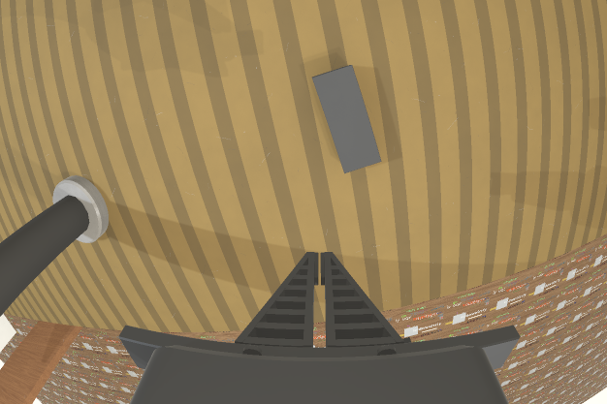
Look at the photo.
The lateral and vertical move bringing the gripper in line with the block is 0.025 meters to the right and 0.029 meters up.
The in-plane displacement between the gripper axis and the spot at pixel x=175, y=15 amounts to 0.143 meters to the left and 0.134 meters up.
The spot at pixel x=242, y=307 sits 0.301 meters from the gripper's fingertips.
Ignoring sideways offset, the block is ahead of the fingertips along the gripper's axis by 0.158 meters.
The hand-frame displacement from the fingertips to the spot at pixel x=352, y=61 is 0.031 meters to the right, 0.079 meters up and 0.189 meters forward.
